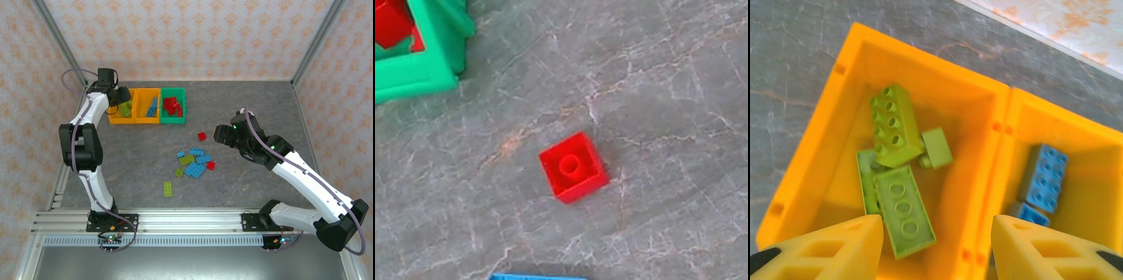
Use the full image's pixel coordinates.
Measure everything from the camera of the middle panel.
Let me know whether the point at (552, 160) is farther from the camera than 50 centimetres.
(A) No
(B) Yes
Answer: A
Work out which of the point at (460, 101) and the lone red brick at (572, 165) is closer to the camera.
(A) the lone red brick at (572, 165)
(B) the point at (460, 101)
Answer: A
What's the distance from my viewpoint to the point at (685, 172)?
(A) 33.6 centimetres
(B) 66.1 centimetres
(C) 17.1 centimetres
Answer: A
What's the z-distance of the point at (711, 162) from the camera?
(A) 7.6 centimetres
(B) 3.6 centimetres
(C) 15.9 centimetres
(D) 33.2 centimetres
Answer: D
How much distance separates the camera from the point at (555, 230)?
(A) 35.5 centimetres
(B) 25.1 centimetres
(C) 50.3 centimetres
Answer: A
